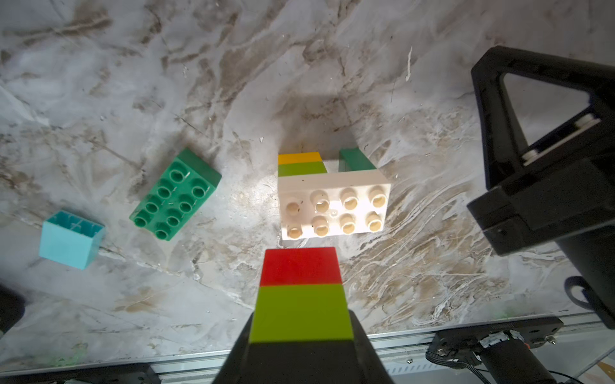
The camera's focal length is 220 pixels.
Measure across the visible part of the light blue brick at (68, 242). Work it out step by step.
Physical span ≈ 4.3 cm
Edges: (62, 263), (78, 216)
Span in pixels = √((78 - 62)² + (263 - 216)²) = 50 px
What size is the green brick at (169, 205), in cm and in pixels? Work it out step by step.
Physical span ≈ 6.7 cm
Edges: (150, 230), (204, 162)
Span in pixels = √((204 - 150)² + (230 - 162)²) = 87 px
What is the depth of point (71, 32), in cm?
12.3
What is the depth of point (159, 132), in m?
0.152
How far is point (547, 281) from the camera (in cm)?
28.1
